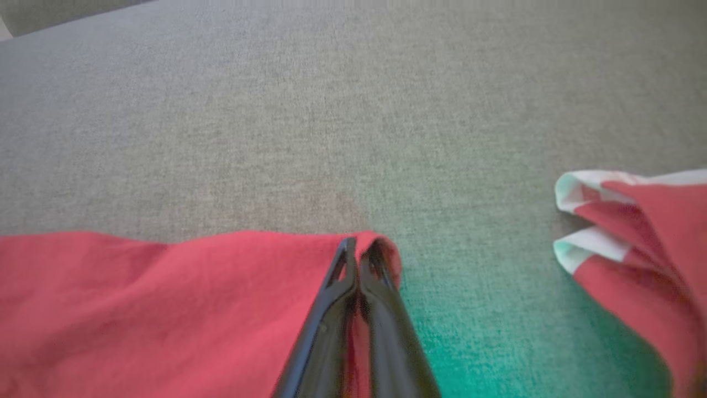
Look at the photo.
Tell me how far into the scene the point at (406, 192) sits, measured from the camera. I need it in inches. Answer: about 4.6 in
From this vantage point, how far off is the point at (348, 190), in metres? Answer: about 0.122 m
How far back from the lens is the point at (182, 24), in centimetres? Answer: about 18.2 cm
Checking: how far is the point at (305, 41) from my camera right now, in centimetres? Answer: about 16.3 cm
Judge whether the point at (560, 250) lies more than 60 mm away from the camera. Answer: yes
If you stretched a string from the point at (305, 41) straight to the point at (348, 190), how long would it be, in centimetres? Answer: about 10.7 cm
